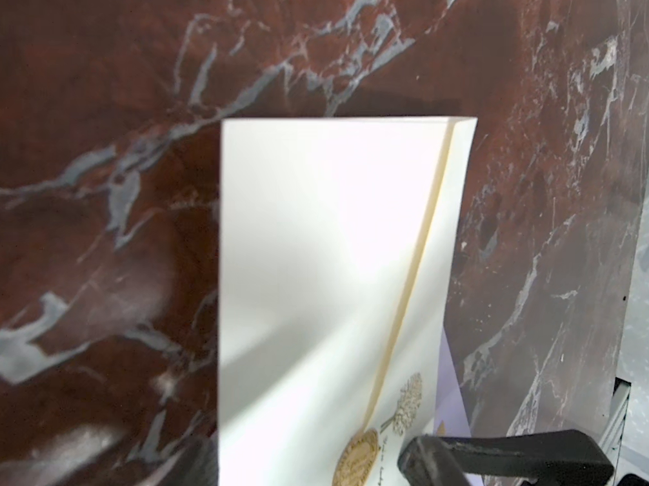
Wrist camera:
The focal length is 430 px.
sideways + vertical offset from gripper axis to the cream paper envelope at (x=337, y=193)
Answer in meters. Right: 0.006 meters, up: 0.039 meters.
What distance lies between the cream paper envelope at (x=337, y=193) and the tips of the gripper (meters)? About 0.061 meters.
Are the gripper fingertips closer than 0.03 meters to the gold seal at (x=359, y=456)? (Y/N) N
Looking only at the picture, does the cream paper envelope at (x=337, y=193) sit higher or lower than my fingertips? Higher.
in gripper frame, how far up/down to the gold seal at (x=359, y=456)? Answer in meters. Down: 0.048 meters.
